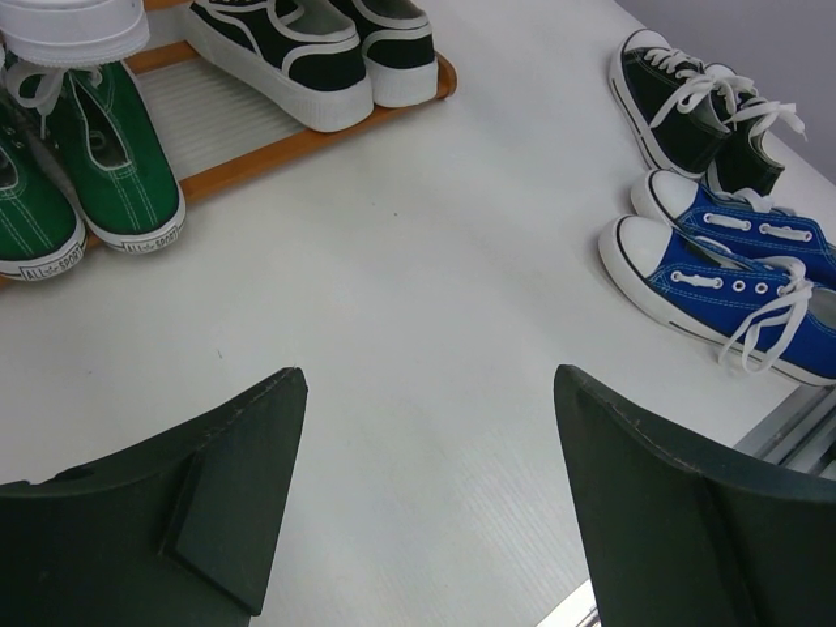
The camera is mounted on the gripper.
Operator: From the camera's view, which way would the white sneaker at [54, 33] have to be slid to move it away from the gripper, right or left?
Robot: Left
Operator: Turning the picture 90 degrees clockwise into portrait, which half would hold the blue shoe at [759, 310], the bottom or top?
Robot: Bottom
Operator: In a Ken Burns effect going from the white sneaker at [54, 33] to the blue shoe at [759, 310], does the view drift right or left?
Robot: Right
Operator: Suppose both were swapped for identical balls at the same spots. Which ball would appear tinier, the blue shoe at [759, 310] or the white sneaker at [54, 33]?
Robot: The blue shoe
